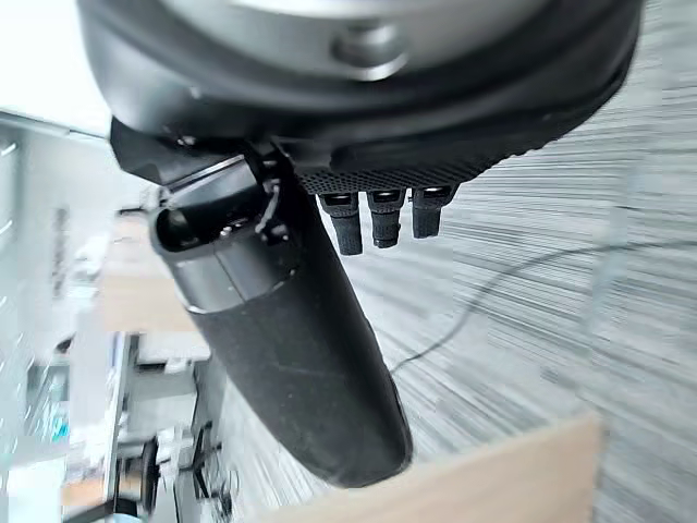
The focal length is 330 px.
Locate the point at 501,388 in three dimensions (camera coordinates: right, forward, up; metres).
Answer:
(0.326, 0.694, -0.245)

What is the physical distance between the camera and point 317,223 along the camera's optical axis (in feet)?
0.213

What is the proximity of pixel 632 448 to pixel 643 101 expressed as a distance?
21.94 inches

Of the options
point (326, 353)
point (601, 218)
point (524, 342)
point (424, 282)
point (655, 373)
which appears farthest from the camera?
point (424, 282)

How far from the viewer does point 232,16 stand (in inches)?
1.41

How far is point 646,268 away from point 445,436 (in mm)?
544

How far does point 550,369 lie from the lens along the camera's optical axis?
0.617 m

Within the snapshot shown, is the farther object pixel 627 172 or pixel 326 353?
pixel 627 172

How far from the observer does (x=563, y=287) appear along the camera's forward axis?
61.4cm

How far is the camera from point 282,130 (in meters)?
0.053

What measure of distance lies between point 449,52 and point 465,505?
1.330ft

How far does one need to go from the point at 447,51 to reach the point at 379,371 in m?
0.059

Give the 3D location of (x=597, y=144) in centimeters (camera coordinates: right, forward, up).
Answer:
(44.9, 59.0, 22.9)

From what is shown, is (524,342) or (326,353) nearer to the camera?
(326,353)

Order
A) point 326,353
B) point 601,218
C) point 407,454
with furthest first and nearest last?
point 601,218, point 407,454, point 326,353

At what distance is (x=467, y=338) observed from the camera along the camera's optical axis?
0.776 meters

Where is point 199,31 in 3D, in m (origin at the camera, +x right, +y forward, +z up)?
(-0.017, 0.038, 0.028)

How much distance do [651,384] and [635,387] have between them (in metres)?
0.022

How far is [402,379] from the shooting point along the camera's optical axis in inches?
36.99

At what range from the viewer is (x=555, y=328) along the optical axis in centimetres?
61.8

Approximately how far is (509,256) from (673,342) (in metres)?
0.299

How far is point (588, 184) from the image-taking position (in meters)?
0.596

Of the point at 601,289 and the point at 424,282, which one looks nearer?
the point at 601,289
